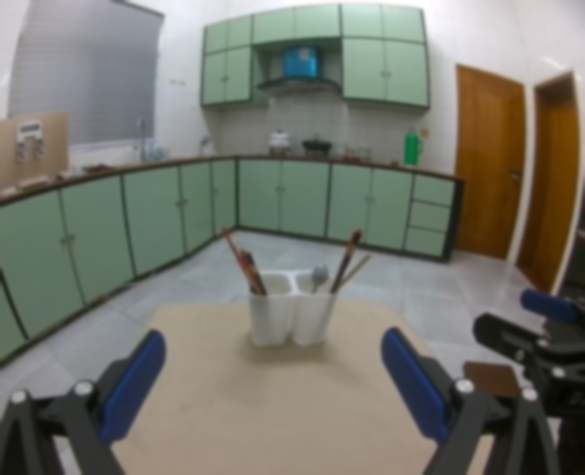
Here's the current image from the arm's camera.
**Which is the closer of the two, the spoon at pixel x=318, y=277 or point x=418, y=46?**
spoon at pixel x=318, y=277

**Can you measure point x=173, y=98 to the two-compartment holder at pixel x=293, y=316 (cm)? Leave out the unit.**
257.9

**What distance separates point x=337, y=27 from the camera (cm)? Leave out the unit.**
187.6

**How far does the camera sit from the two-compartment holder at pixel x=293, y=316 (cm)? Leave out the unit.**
44.3

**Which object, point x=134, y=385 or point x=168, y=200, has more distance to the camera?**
point x=168, y=200

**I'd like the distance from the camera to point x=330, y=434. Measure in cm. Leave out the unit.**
28.5

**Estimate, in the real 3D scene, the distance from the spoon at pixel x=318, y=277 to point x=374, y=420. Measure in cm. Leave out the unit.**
26.7

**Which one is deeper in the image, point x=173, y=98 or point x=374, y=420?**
point x=173, y=98

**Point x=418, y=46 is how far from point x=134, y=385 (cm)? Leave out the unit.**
265.9

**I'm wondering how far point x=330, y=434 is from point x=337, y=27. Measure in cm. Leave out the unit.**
274.5

